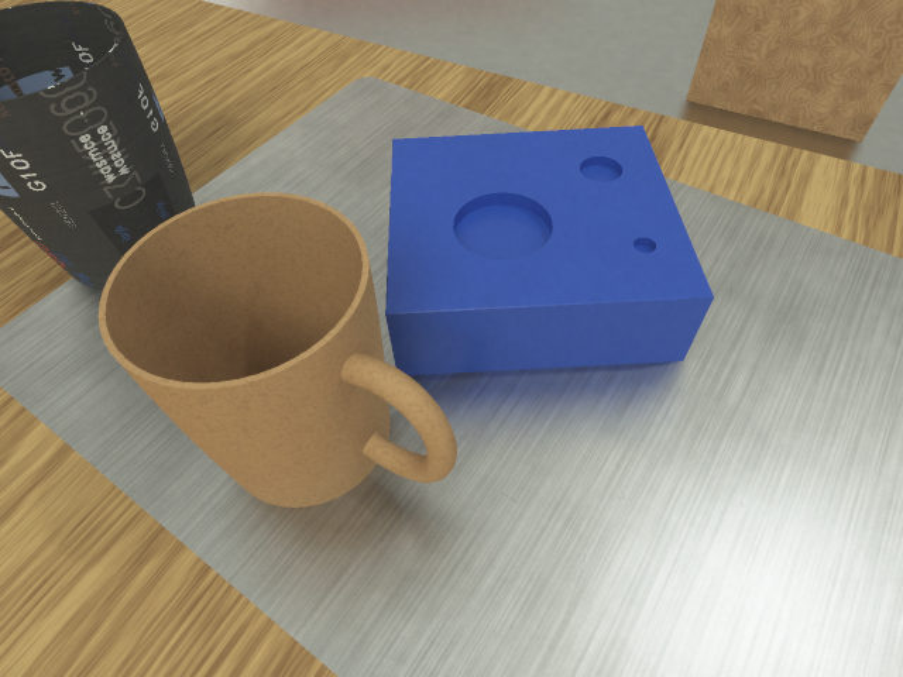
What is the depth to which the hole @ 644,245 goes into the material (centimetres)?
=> 0.5 cm.
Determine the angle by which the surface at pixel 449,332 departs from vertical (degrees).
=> 0°.
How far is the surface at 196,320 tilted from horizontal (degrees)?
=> 87°.
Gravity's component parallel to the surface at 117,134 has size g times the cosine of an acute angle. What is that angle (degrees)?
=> 2°.
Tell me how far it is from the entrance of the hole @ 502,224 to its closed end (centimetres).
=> 0.8 cm.
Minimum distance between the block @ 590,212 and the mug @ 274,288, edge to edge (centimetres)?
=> 0.7 cm.
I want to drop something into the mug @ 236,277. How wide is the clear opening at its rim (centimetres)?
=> 7.8 cm.
